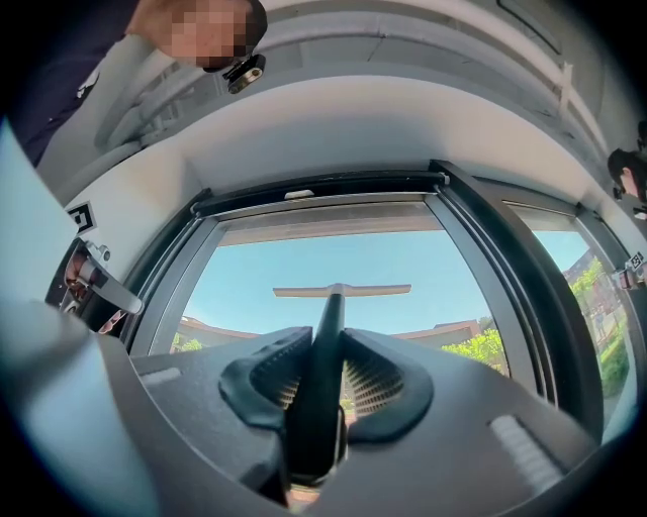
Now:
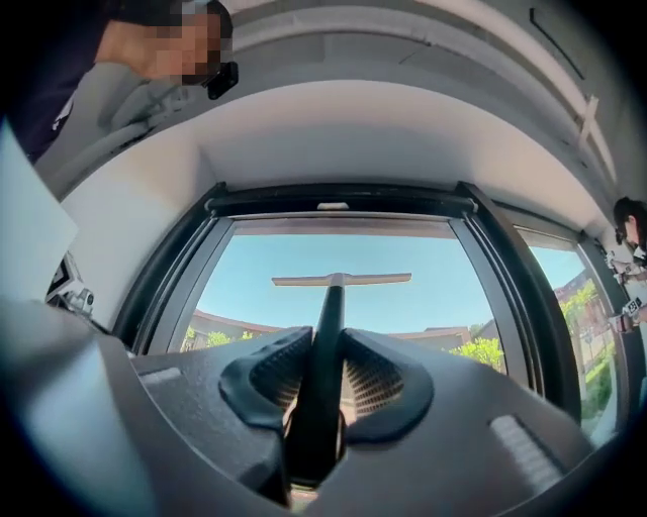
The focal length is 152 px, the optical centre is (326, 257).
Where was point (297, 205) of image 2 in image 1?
[268, 197]
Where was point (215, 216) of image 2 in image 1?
[200, 217]
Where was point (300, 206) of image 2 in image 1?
[271, 198]
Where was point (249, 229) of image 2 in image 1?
[232, 229]
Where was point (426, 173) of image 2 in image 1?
[396, 155]
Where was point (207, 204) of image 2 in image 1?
[193, 207]
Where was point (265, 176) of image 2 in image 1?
[244, 178]
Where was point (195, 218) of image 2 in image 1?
[182, 220]
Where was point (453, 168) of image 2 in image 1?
[426, 148]
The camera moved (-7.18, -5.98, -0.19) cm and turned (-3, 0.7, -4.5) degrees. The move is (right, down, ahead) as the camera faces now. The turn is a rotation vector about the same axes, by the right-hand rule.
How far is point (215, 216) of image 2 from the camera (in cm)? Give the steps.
Match in image 1: (200, 217)
Lens distortion: too large to triangulate
Depth ≈ 40.2 cm
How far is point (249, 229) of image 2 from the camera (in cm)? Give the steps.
Match in image 1: (232, 229)
Lens distortion: too large to triangulate
Depth ≈ 49.2 cm
